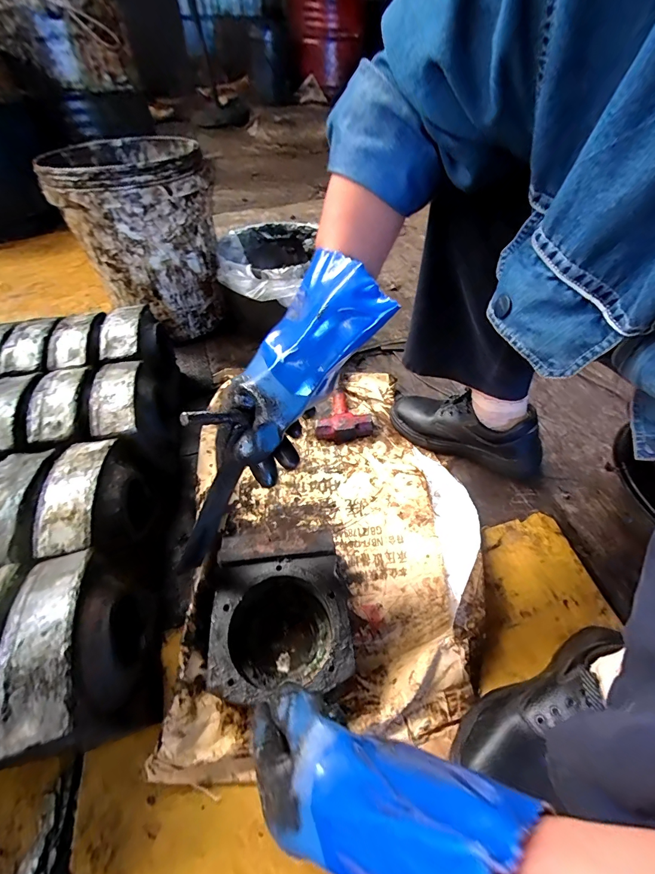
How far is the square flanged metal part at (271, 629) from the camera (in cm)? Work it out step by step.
Edges: (249, 533), (249, 705)
Real span ~ 22.0 cm
Span in the image = 705 - 533 = 172 px
Focal length ~ 360 px
Depth = focal length * real span / span in the image = 360 * 22.0 / 172 = 46.0 cm
